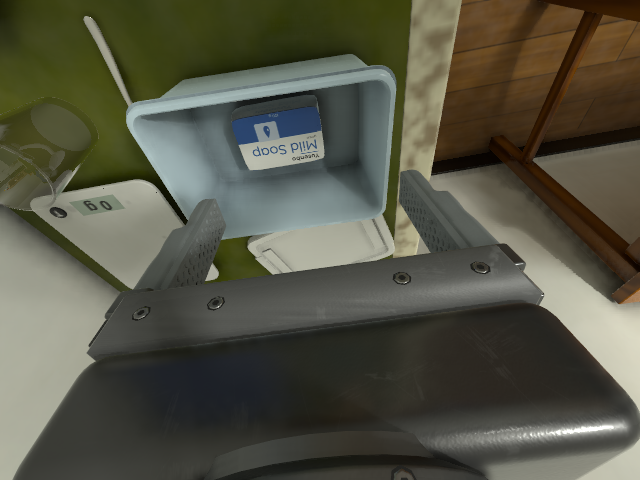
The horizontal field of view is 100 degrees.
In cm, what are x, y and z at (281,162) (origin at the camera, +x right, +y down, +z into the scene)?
(-4.4, -8.9, 30.8)

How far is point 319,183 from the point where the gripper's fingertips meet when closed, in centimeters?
18.2

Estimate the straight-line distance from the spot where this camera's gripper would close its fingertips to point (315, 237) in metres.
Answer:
0.281

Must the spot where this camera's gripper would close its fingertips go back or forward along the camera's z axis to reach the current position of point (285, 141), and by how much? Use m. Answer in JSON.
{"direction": "forward", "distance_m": 0.128}

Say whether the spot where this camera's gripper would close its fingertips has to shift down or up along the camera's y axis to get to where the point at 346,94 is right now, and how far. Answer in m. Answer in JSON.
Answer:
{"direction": "up", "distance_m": 0.133}

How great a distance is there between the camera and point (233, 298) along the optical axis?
74mm

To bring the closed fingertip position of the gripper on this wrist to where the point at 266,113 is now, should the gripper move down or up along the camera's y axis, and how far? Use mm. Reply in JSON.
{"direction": "up", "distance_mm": 101}

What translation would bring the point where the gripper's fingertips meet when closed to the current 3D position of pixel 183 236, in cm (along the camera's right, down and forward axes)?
(-5.7, 2.3, -3.6)

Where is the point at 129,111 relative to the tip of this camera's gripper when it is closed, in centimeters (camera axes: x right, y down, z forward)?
(-13.8, -7.3, 4.3)

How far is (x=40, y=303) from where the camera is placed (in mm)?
395

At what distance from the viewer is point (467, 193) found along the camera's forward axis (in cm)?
105.9

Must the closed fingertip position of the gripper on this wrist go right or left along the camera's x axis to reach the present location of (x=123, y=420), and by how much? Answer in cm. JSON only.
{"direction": "left", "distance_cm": 3.1}

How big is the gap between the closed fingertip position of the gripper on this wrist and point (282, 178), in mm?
203

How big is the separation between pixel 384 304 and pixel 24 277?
0.535m

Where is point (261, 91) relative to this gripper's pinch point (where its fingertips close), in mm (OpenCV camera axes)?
(-36, -83, 33)

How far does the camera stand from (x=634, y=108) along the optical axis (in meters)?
1.102

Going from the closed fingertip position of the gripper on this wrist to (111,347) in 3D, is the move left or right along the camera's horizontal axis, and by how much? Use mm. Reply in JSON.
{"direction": "left", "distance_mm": 45}

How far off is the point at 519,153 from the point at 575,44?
0.368m

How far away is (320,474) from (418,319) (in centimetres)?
3.6

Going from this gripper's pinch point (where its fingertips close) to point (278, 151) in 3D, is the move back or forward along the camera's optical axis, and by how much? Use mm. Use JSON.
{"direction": "forward", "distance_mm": 136}
